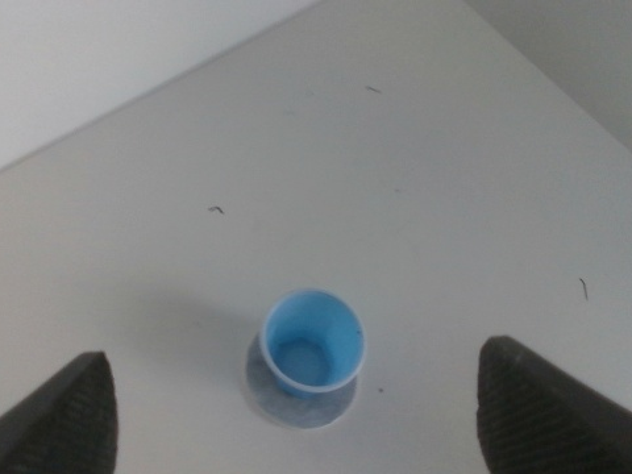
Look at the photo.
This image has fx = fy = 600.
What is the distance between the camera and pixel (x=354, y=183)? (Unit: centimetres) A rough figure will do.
approx. 59 cm
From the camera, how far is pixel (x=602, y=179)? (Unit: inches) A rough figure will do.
approx. 25 in
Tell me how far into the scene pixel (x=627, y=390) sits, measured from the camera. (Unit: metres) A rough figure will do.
approx. 0.52 m
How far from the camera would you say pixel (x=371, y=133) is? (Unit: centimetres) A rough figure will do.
approx. 63 cm
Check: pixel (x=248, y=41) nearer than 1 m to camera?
yes
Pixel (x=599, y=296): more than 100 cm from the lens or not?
no
